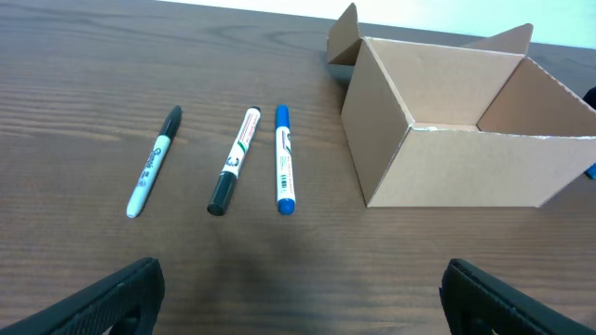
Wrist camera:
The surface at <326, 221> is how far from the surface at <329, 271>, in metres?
0.045 metres or so.
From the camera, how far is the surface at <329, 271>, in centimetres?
It's 23.6 centimetres away.
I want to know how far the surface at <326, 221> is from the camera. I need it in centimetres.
I'd say 26.6 centimetres.
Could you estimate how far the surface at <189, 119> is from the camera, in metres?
Its depth is about 0.329 metres.
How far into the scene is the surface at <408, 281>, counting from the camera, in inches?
Roughly 9.4 inches from the viewpoint.
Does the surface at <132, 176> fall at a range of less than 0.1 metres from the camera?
Nope
